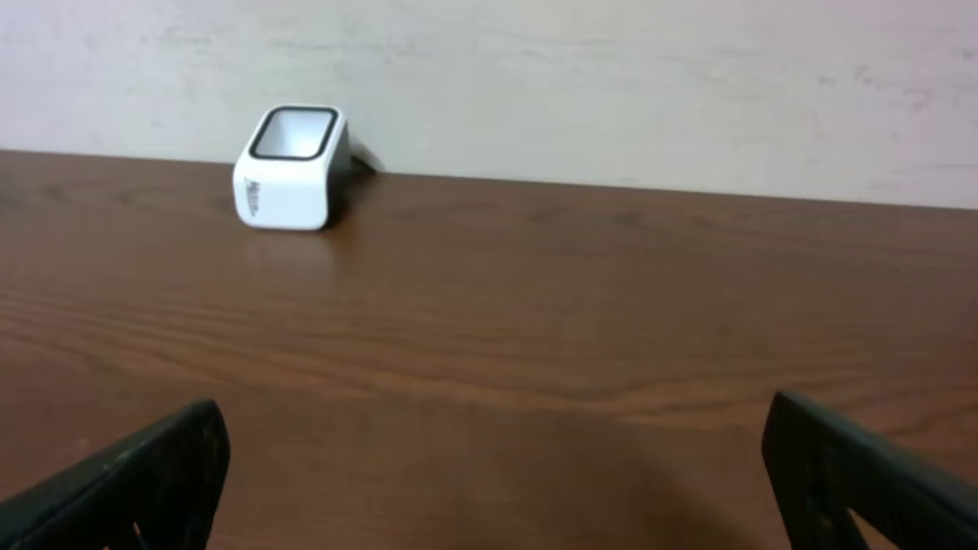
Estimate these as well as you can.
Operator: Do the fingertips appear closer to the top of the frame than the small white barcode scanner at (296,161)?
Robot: No.
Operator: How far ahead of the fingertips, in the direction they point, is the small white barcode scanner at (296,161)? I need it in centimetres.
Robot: Counting only the direction the gripper points, the small white barcode scanner at (296,161) is ahead of the jaw tips by 39.5 cm.
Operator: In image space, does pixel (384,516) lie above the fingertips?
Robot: No.
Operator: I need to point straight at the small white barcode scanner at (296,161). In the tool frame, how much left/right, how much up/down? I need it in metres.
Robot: The alignment correction needed for the small white barcode scanner at (296,161) in gripper coordinates is 0.173 m to the left and 0.053 m down.
